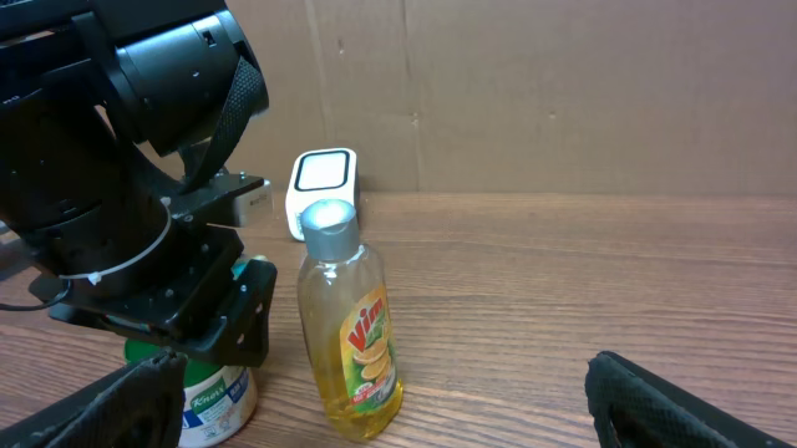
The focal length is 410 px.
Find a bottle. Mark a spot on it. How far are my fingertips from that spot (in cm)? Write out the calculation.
Where the fingertips would meet: at (394, 370), depth ~ 9.5 cm
Bottle: at (346, 327), depth ~ 22.8 cm
Ahead = object depth - fingertip depth = 22.8 - 9.5 = 13.3 cm
Right of the fingertips ~ -2.7 cm
Down from the fingertips ~ 2.5 cm
Total distance = sqrt(ahead**2 + right**2 + down**2) = sqrt(13.3**2 + (-2.7)**2 + 2.5**2) = 13.8 cm
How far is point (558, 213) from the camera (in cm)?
53.5
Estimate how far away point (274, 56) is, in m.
0.612
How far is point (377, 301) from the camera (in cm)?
23.7
